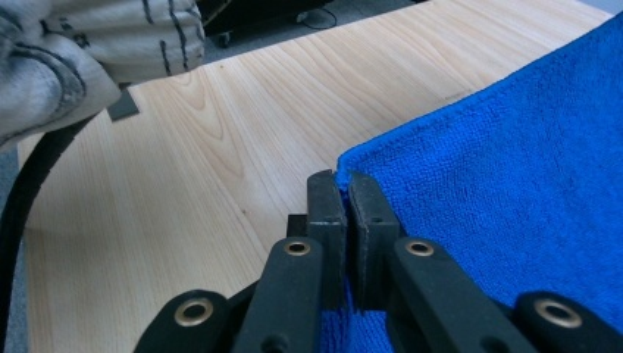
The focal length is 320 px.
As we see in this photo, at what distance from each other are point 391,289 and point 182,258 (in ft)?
0.46

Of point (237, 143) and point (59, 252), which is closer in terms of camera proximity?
point (59, 252)

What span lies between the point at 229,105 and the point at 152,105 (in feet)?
0.21

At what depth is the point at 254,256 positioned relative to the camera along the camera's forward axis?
18.0 cm

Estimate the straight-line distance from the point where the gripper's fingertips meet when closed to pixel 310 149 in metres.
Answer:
0.12

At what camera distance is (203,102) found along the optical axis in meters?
0.26

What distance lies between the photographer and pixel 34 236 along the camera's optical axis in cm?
18.5

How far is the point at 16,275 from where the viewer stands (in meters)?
0.17

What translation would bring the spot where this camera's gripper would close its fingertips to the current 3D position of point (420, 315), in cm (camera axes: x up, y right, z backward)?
(-1.8, 1.0, 5.8)

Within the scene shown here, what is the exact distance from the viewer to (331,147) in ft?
0.76

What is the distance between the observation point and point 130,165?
0.22 m

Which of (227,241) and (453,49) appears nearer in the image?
(227,241)

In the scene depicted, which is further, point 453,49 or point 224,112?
point 453,49

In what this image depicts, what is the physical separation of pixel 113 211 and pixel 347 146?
0.16 metres

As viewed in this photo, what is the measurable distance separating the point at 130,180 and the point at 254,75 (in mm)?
138

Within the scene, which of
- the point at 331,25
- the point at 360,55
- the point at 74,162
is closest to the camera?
the point at 74,162

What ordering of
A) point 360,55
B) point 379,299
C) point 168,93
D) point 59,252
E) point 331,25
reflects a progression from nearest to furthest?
point 379,299, point 59,252, point 168,93, point 360,55, point 331,25

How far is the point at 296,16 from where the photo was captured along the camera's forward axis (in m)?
1.67

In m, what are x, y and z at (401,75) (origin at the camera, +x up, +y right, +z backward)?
(0.091, 0.083, -0.289)

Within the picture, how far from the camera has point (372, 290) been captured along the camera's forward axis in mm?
78

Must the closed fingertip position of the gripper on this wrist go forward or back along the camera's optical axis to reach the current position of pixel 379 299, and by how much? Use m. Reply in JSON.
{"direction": "back", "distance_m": 0.034}

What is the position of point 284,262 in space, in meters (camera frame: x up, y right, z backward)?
(-0.018, -0.005, -0.065)

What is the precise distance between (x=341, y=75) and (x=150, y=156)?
17.3cm

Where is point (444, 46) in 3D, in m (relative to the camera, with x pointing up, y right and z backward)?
(0.132, 0.136, -0.323)

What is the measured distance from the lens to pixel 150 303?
0.16 metres

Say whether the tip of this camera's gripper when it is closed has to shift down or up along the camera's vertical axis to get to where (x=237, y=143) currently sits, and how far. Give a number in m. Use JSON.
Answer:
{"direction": "up", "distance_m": 0.030}

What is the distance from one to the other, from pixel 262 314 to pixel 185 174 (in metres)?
0.18
